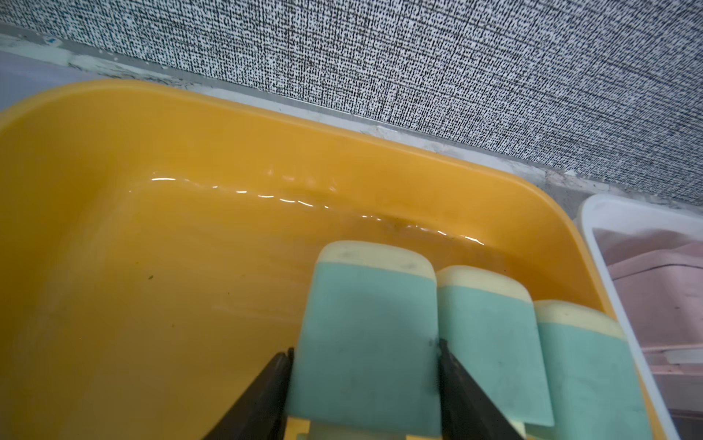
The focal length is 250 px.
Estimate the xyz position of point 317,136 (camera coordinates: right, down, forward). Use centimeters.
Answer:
(-2.9, -5.6, 16.9)

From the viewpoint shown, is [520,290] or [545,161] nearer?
[520,290]

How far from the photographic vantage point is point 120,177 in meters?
0.175

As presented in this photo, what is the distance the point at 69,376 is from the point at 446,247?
0.256 meters

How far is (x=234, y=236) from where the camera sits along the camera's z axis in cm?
18.3

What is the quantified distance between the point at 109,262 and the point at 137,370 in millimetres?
68

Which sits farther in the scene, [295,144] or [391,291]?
[295,144]

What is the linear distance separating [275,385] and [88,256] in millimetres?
170

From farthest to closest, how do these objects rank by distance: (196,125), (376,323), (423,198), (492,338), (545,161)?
(545,161) > (423,198) > (196,125) > (492,338) > (376,323)

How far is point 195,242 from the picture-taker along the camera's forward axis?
0.573 feet

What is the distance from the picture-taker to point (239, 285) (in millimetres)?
169

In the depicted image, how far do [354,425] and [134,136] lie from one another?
0.680ft

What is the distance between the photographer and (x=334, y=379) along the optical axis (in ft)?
0.254

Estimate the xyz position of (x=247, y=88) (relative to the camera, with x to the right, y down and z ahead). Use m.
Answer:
(-0.131, -0.147, 0.286)

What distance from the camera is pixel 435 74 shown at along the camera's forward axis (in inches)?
11.33

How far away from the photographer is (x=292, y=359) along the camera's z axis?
91mm

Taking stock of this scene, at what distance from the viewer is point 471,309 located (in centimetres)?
11.4
